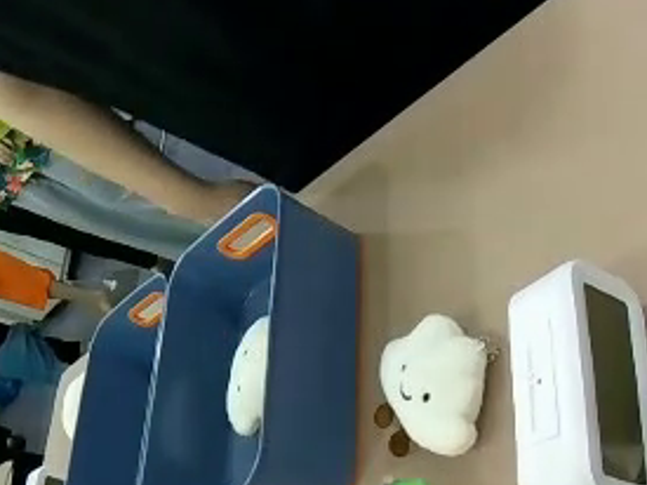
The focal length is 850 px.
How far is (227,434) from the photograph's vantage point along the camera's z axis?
31.50 inches

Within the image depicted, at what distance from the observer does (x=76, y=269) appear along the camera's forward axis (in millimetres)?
3771

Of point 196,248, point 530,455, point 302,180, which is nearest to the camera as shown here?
point 530,455

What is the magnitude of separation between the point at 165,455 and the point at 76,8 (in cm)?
41.5

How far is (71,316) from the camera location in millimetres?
3715

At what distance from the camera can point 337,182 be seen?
32.66 inches

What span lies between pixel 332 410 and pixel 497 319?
154 millimetres

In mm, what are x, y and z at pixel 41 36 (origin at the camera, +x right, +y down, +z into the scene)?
(-259, -194, 750)

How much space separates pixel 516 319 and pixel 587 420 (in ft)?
0.27

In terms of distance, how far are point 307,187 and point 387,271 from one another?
271mm

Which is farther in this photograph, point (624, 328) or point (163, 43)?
point (163, 43)

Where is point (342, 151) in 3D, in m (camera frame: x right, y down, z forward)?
(0.021, -0.098, 0.922)

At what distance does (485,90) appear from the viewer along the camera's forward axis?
27.04 inches

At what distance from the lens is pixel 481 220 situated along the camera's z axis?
637 mm

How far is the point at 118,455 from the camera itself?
92.8 cm

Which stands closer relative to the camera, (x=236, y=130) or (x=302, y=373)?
(x=302, y=373)

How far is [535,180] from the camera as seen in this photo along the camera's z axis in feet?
1.98

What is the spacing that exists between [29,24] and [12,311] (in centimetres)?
293.4

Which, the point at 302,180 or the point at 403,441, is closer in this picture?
the point at 403,441

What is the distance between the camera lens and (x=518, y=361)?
18.18 inches

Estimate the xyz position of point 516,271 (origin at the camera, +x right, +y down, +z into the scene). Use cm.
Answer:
(13.5, 2.0, 58.8)

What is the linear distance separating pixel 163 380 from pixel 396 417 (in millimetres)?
257

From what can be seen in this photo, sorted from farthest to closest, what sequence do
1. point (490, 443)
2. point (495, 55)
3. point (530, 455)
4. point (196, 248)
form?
point (196, 248) > point (495, 55) > point (490, 443) > point (530, 455)
